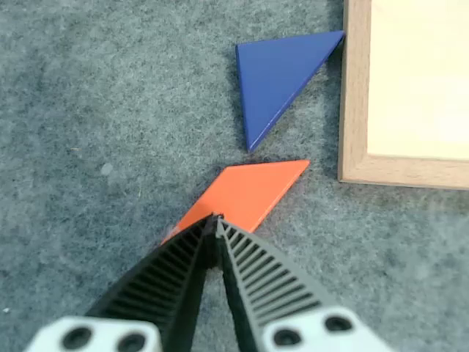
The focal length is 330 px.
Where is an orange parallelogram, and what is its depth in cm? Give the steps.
Pixel: (245, 195)
Edges: (213, 182), (260, 222)
Size in pixels = √((260 − 213)² + (222 − 182)²) = 62 px
Actual size ≈ 2.5 cm
Distance from the camera = focal length × actual size / size in pixels = 330 × 2.5 / 62 = 13.3 cm
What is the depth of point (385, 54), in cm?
14.2
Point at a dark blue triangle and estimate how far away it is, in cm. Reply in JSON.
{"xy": [281, 72], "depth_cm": 13.9}
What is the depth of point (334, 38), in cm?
13.9
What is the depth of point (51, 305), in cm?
14.1
